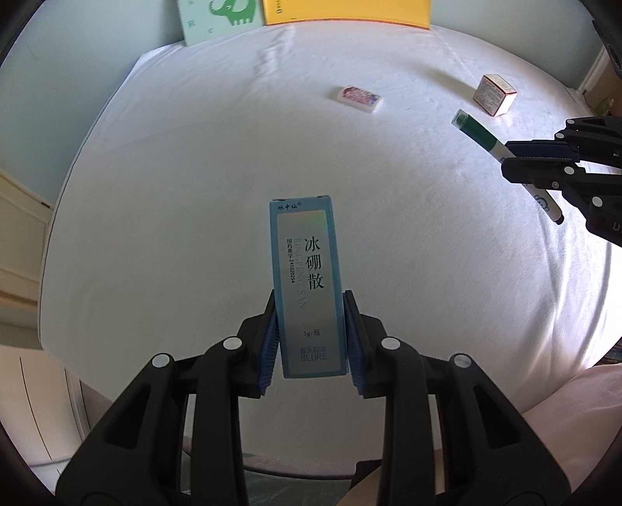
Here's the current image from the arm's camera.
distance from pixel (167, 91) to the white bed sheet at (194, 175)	0.21 meters.
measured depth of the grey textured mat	Not in frame.
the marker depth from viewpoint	0.11 meters.
